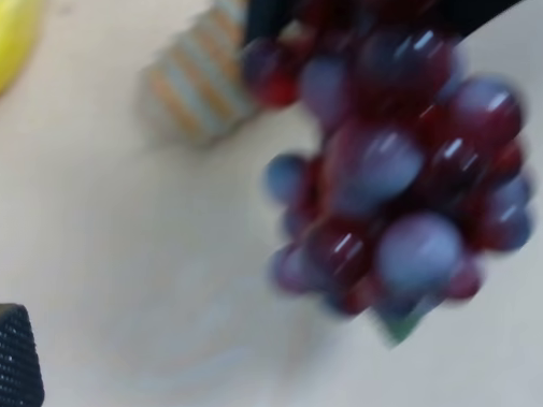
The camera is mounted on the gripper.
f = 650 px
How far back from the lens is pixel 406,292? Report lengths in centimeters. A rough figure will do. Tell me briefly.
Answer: Pixel 406,292 sits 16 centimeters from the camera.
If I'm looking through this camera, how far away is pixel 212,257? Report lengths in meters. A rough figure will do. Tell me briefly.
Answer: The z-distance from the camera to pixel 212,257 is 0.38 meters.
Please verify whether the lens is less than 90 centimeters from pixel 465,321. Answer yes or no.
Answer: yes
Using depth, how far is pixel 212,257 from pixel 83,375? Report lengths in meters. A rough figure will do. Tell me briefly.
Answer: Pixel 212,257 and pixel 83,375 sit about 0.10 meters from each other.
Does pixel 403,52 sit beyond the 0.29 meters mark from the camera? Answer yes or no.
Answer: no
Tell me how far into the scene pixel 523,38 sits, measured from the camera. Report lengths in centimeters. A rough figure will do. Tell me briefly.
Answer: The camera is separated from pixel 523,38 by 37 centimeters.
